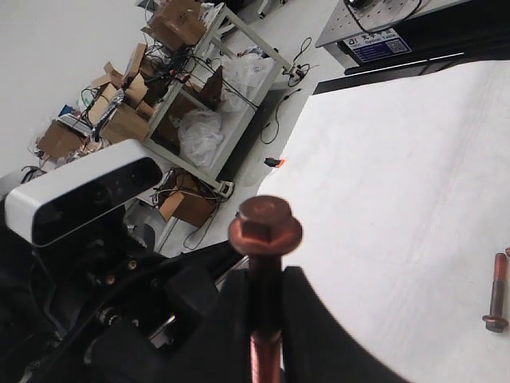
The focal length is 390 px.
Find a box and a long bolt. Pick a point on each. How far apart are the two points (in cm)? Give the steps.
Box: pixel (59, 141), depth ≈ 278.7 cm
Long bolt: pixel (264, 233), depth ≈ 9.7 cm
Offset in the image plane ≈ 143.4 cm
Depth offset = 278.7 - 9.7 = 269.0 cm
Distance = √(offset in the image plane² + depth offset²) = √(143.4² + 269.0²) = 304.8 cm
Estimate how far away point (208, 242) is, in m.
2.478
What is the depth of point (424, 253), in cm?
41.8
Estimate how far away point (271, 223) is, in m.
0.097
